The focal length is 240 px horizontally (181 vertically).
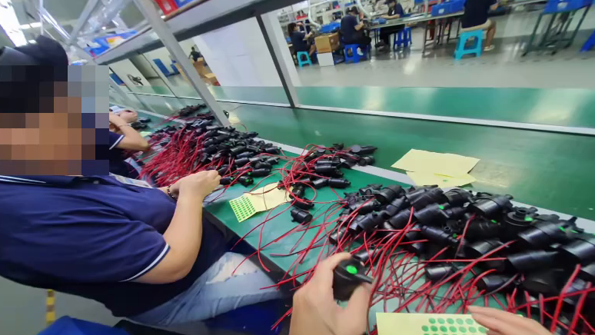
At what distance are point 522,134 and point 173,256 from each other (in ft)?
3.43

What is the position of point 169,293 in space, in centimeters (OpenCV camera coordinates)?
(-34.1, 44.8, 61.8)

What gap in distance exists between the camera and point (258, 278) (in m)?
0.65

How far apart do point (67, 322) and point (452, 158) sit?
1.08m

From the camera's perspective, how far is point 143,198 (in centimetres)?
56.3

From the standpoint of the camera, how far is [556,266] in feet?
0.90

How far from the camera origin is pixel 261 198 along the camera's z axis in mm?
689

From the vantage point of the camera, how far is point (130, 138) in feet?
4.48

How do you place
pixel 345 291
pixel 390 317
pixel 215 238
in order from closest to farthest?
pixel 345 291, pixel 390 317, pixel 215 238

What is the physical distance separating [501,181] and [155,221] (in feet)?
2.68

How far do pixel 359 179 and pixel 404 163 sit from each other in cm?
15.0

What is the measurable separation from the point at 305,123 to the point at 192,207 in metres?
1.06

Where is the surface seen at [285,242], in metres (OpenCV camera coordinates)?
(-0.027, 0.227, 0.526)

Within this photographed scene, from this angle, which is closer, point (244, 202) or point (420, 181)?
point (420, 181)

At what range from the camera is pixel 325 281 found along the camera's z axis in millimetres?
215

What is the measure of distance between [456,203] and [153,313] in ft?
2.75

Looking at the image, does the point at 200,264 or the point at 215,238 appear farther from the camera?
the point at 215,238

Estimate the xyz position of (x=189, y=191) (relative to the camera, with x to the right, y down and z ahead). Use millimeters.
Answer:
(-263, 82, 614)

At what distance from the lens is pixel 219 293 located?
63.5cm

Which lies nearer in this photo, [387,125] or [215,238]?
[215,238]

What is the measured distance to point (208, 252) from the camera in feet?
2.32

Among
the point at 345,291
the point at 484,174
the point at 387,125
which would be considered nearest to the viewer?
the point at 345,291

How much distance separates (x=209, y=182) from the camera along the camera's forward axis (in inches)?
25.23
